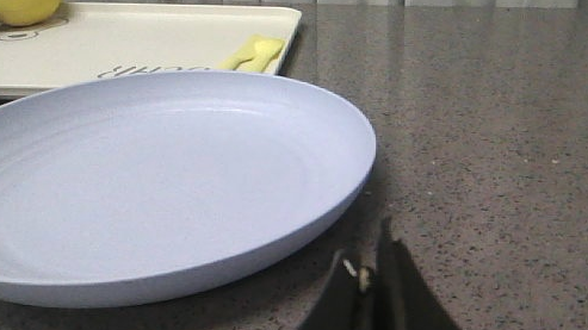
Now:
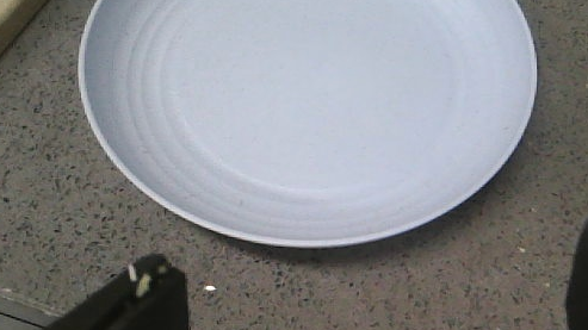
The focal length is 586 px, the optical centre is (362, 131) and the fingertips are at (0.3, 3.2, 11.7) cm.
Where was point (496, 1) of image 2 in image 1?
[338, 112]
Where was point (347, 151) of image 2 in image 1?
[200, 238]
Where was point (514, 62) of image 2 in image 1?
[362, 150]
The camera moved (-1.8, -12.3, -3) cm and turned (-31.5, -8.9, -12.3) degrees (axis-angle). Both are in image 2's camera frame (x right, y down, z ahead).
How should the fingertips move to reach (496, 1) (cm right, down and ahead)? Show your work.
Match in image 1: (338, 112)
Lens distortion: small
Corrected for the turn = (338, 112) rotated by (31.5, 8.9, 12.3) degrees = (481, -249)
Parallax in y = -249 − 1 = -250 px
Pixels from centre = -249 − 131 = -380 px
Depth = (focal length × move down − pixels from centre × move ahead) ÷ parallax = (586 × (-12.3) − (-380) × (-3)) ÷ (-250) = (-7207.8 − 1140) ÷ (-250) = -8347.8 ÷ (-250) = 33.4 cm
Right of the camera = (x − centre x) × depth ÷ focal length = (496 − 362) × 33.4 ÷ 586 = 7.6 cm
Down from the camera = (y − centre y) × depth ÷ focal length = (1 − 131) × 33.4 ÷ 586 = -7.4 cm
From the fingertips = (right, down, depth) − fingertips = (7.6, -7.4, 33.4) − (0.3, 3.2, 11.7) = (7.3, -10.6, 21.7) cm
Is that point where the fingertips would close? no
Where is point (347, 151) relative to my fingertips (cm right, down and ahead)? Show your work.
Match in image 1: (200, 238)
Lens distortion: small
Corrected for the turn = (200, 238) rotated by (31.5, 8.9, 12.3) degrees = (305, -122)
Parallax in y = -122 − 151 = -273 px
Pixels from centre = -122 − 131 = -253 px
Depth = (focal length × move down − pixels from centre × move ahead) ÷ parallax = (586 × (-12.3) − (-253) × (-3)) ÷ (-273) = (-7207.8 − 759) ÷ (-273) = -7966.8 ÷ (-273) = 29.2 cm
Right of the camera = (x − centre x) × depth ÷ focal length = (347 − 362) × 29.2 ÷ 586 = -0.7 cm
Down from the camera = (y − centre y) × depth ÷ focal length = (151 − 131) × 29.2 ÷ 586 = 1.0 cm
From the fingertips = (right, down, depth) − fingertips = (-0.7, 1.0, 29.2) − (0.3, 3.2, 11.7) = (-1.0, -2.2, 17.5) cm
Is that point where the fingertips would close? no
